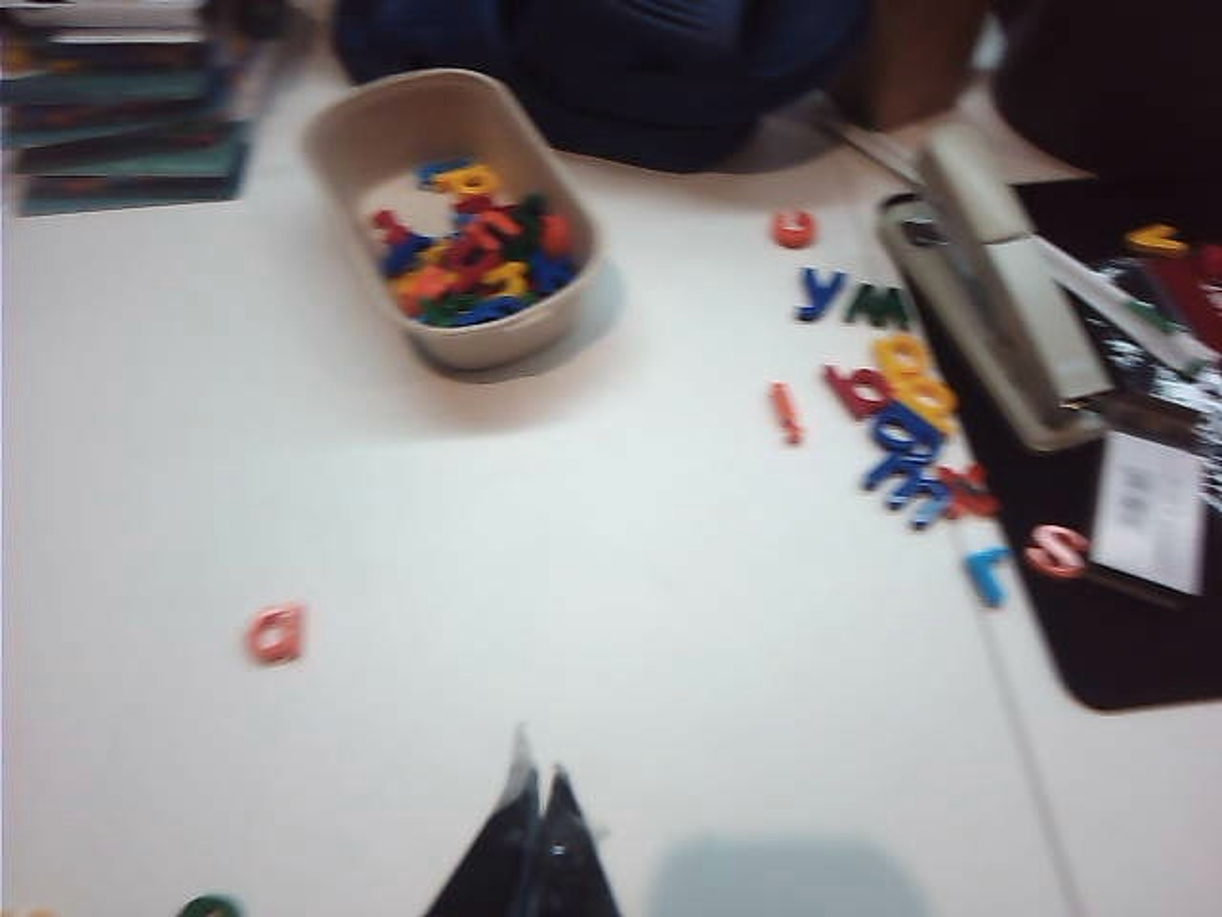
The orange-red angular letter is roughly 2.4 cm across.
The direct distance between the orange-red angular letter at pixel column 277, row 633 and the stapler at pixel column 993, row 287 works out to 34.6 cm.
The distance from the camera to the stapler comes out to 39.6 cm.
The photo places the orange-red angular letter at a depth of 35.6 cm.
